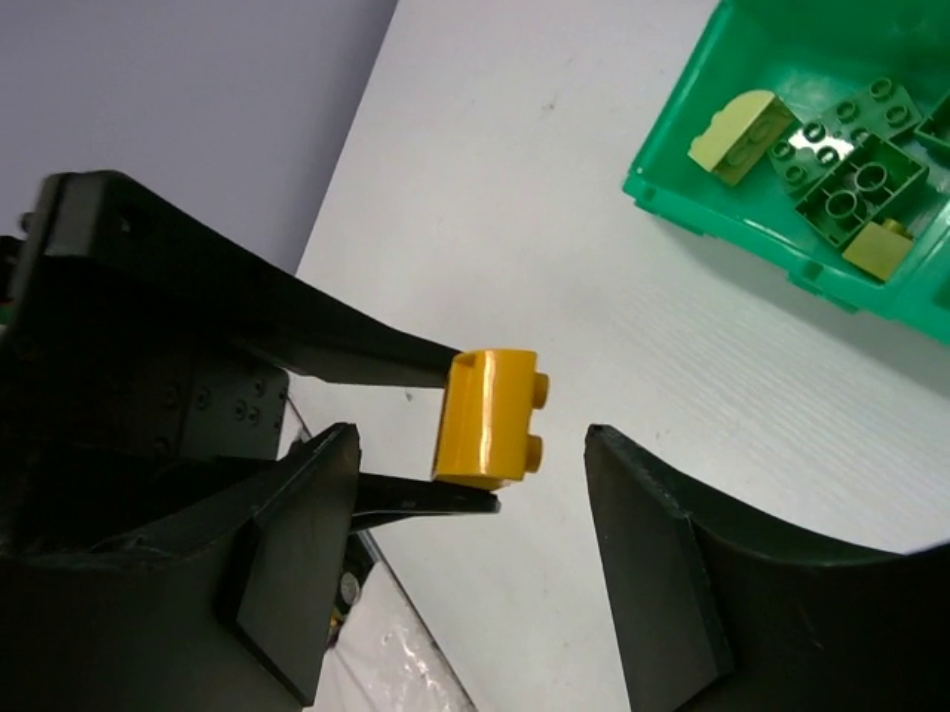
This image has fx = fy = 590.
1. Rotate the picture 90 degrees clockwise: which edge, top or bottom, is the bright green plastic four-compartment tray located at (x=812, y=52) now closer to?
bottom
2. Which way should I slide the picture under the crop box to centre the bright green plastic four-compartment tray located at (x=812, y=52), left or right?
left
